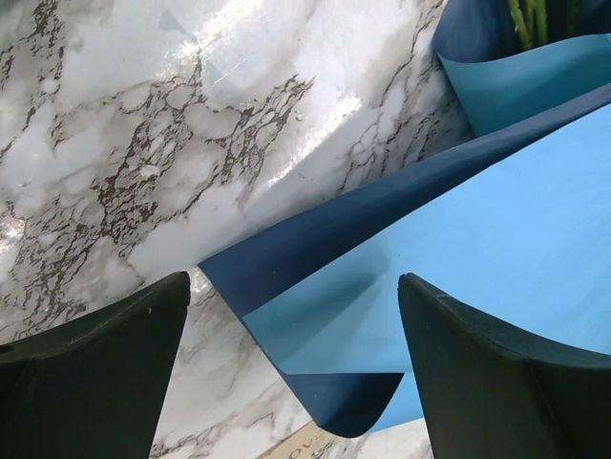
From the wrist camera, does the stem at (520, 19) show up left or right of the gripper?
right
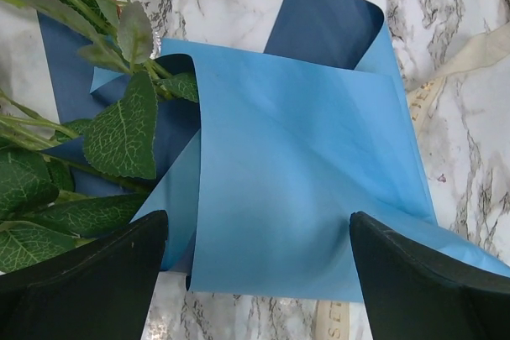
From the wrist camera, does the cream ribbon at (486, 48) show up left or right of the gripper?
right
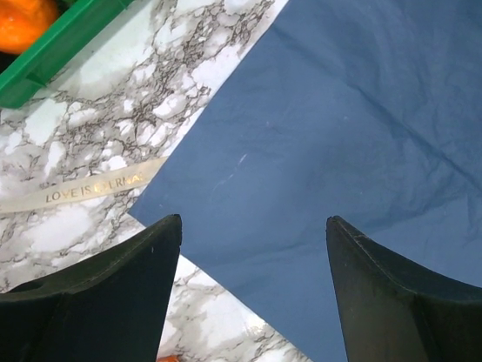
From the wrist camera, does the cream ribbon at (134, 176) show up left or right of the gripper?
left
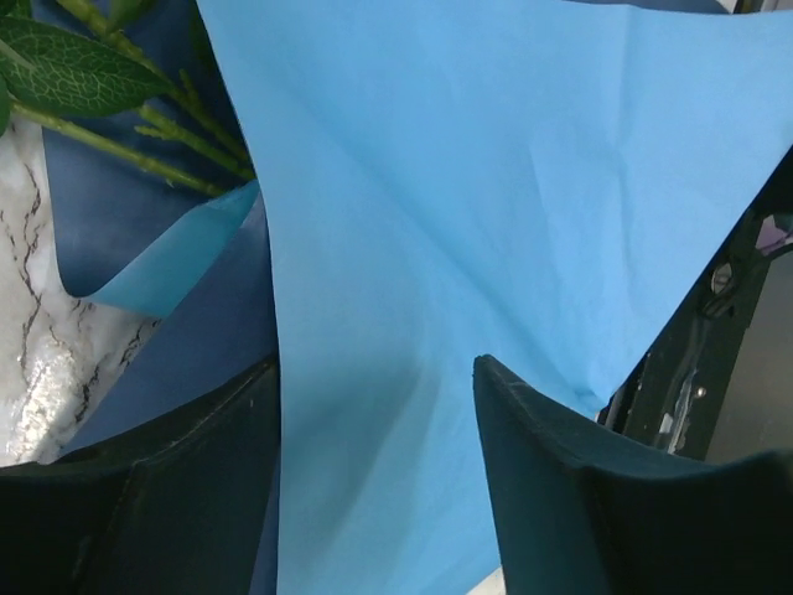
From the wrist camera, does the green stem at (53, 123) show up left or right of the gripper?
left
